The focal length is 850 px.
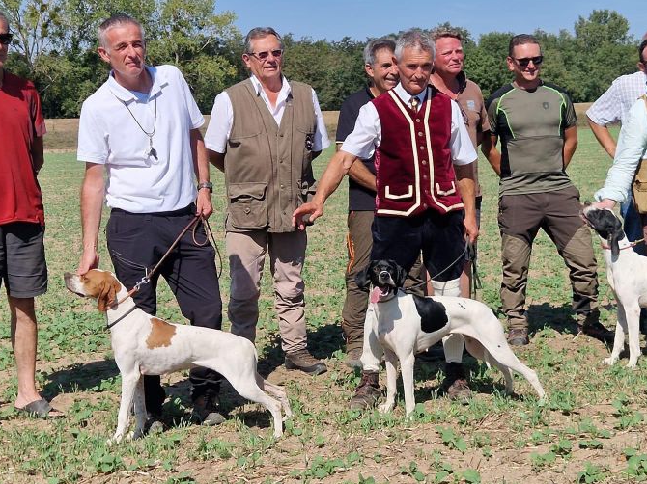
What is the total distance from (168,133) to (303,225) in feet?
4.81

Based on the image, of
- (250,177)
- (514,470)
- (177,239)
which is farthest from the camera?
(250,177)

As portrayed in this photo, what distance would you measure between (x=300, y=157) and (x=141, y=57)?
175cm

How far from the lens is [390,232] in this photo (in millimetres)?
5773

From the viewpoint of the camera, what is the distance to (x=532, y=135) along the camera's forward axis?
7.53 m

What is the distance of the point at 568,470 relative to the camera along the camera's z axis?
187 inches

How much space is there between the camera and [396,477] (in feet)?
15.8

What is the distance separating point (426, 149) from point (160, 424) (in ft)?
8.35

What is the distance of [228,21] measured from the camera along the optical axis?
7753 cm

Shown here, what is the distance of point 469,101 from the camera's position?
24.2 feet

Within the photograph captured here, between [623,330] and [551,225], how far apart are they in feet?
4.20

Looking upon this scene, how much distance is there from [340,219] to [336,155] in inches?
469

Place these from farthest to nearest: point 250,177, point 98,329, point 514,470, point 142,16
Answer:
point 142,16 → point 98,329 → point 250,177 → point 514,470

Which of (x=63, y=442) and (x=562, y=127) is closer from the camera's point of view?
(x=63, y=442)

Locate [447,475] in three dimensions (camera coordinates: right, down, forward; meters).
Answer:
(0.69, 1.30, 4.74)

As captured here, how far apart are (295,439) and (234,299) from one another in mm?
1565

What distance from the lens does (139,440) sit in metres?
5.54

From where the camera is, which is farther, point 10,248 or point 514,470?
point 10,248

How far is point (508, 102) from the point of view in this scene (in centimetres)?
756

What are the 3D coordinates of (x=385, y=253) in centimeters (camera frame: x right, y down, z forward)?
(43, 8, 582)

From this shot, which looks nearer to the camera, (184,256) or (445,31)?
(184,256)

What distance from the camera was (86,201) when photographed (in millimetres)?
5577

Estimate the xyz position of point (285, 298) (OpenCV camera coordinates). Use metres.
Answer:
(-0.32, 0.48, 7.21)
